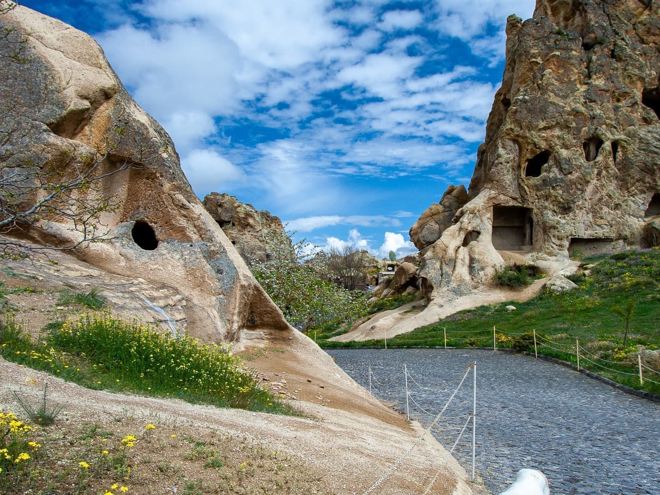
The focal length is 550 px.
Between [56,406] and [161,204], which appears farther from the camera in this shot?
[161,204]

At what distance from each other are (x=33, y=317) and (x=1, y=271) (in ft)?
6.74

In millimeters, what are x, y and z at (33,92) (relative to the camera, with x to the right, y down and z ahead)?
(-5623, -2955, 10958)

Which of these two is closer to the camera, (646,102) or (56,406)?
(56,406)

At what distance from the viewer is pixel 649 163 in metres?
33.1

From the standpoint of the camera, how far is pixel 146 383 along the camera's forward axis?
6781 mm

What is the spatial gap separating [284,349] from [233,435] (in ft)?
24.3

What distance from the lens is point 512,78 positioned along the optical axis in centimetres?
3521

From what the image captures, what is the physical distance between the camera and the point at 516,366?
15983 mm

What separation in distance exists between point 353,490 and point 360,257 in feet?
185

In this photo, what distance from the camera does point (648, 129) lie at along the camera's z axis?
33.4 m

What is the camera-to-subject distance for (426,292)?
29768mm

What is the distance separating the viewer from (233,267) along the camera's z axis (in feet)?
39.0

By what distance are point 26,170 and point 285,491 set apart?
8.90 metres

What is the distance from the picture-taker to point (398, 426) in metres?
8.55

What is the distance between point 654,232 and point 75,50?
3242 centimetres

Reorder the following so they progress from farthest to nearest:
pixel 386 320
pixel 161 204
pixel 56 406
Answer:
pixel 386 320
pixel 161 204
pixel 56 406

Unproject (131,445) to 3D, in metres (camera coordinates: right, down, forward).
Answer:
(-1.43, 1.43, 4.12)

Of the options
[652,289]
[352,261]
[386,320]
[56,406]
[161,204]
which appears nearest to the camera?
[56,406]

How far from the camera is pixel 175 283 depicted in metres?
11.3

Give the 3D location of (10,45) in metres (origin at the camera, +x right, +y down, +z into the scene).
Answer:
(-5.83, -3.71, 10.58)

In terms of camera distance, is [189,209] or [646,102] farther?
[646,102]

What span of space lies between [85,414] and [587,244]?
33.7 metres
